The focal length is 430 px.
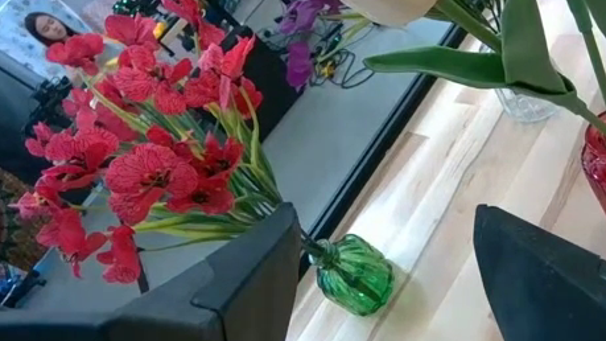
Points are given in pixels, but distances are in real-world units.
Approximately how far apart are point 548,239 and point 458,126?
0.437 m

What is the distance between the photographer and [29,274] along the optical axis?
4.439 m

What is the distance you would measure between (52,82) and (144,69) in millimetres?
3616

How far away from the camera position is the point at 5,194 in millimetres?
4509

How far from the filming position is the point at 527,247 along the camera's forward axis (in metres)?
0.076

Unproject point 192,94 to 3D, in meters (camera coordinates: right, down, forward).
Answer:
(-0.051, -0.035, 0.204)

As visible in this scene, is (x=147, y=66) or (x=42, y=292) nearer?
(x=147, y=66)

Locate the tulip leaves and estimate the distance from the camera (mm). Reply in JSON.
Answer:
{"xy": [524, 36], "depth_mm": 135}

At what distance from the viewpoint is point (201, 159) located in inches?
7.98

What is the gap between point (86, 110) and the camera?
0.189 m

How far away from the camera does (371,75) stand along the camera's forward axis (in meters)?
2.437

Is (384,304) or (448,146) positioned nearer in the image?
(384,304)

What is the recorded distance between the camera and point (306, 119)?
268.6 centimetres

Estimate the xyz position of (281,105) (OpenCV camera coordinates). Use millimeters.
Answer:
(-135, -441, 2896)

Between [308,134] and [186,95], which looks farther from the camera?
[308,134]

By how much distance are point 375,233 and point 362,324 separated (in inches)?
4.05

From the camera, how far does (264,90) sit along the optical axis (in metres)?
2.806

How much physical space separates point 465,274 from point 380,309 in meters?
0.093
